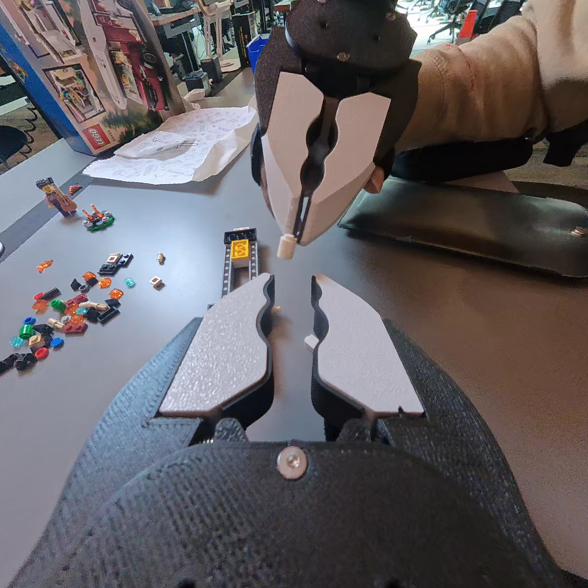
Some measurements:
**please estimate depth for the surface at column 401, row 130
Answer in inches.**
5.2

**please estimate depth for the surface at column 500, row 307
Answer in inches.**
7.4

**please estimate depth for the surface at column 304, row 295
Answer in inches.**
8.3

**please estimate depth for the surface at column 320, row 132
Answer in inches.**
5.7

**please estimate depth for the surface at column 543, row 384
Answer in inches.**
6.0

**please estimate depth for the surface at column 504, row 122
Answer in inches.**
10.3

